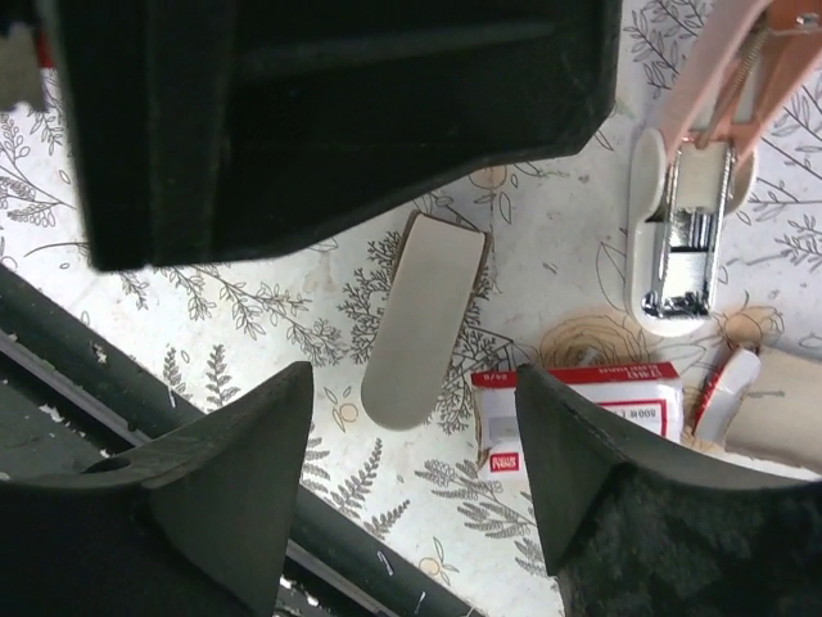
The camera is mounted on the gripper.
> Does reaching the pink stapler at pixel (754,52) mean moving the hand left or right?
right
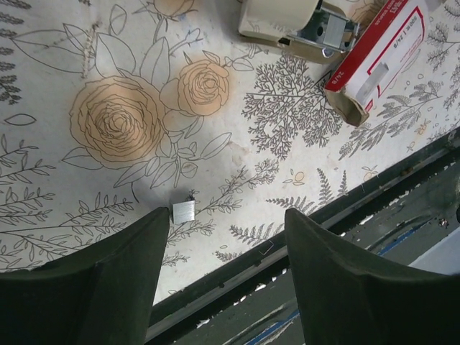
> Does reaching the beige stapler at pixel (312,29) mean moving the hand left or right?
right
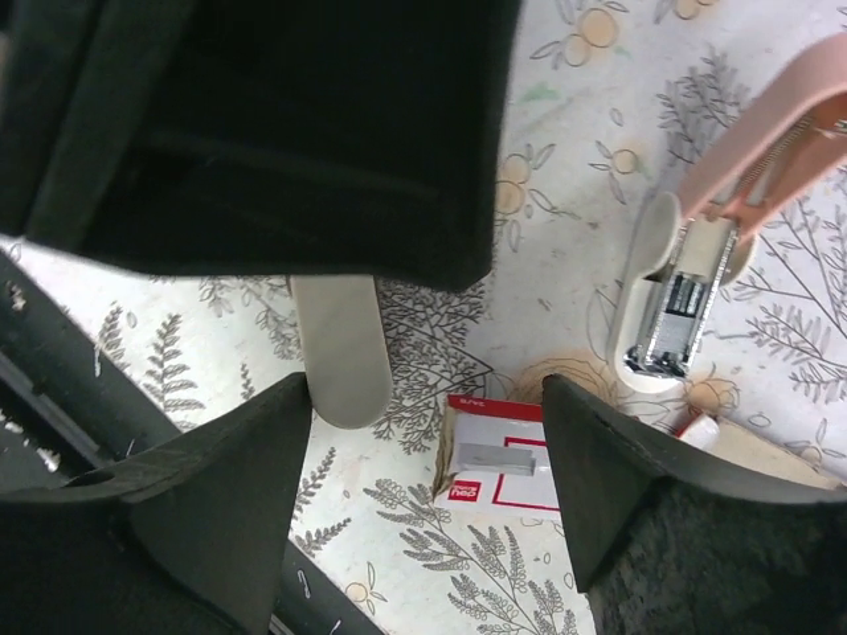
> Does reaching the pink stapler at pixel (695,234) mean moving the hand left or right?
right
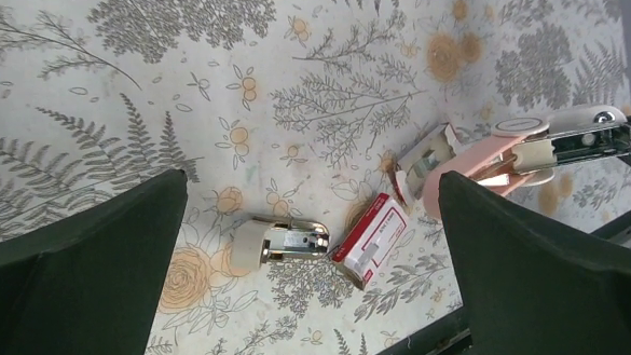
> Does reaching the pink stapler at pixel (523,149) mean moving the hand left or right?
right
